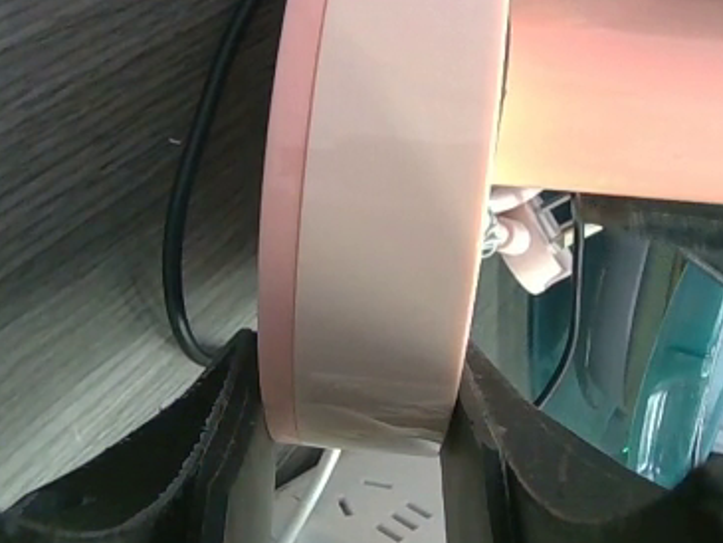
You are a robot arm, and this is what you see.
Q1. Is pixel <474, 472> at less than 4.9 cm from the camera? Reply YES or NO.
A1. NO

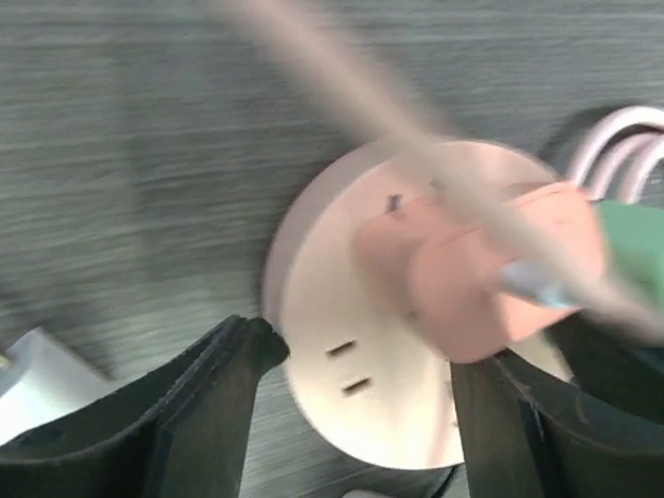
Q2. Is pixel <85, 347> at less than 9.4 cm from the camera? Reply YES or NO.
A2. NO

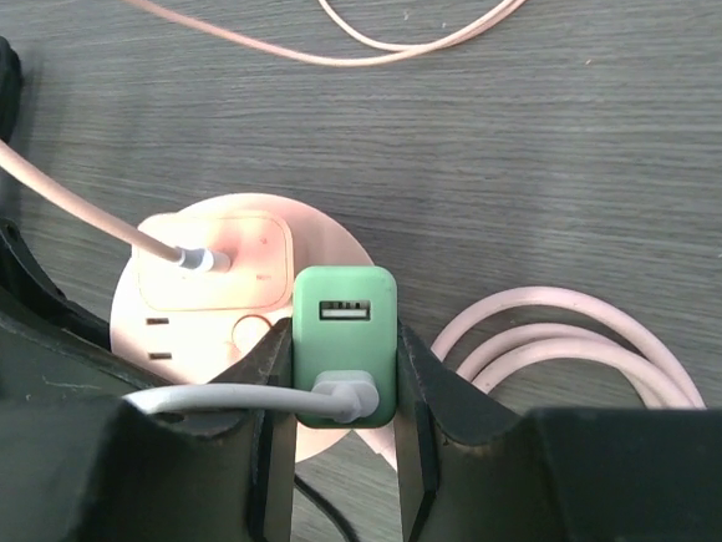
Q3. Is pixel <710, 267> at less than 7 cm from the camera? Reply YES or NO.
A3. NO

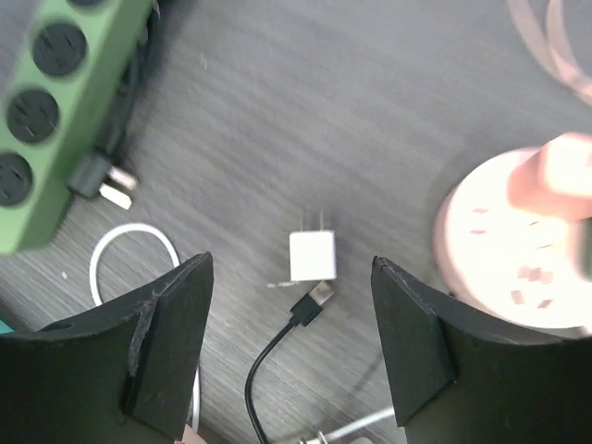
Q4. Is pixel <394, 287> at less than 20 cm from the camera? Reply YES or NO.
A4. YES

